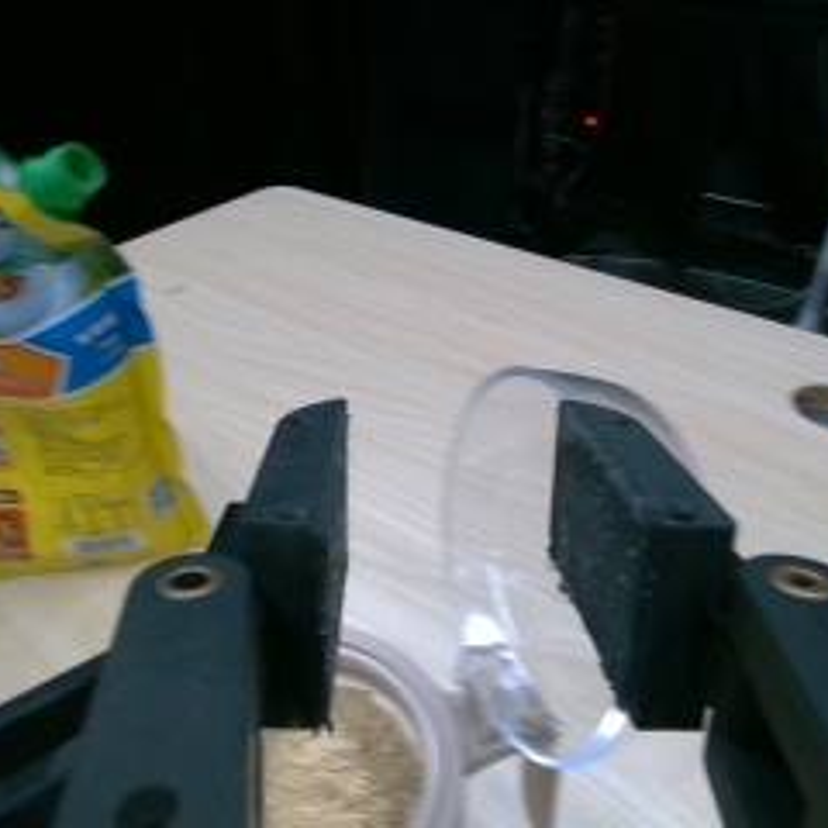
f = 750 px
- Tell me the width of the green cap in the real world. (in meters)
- 0.025 m.
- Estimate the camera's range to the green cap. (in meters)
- 0.244 m.
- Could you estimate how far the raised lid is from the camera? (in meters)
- 0.186 m.
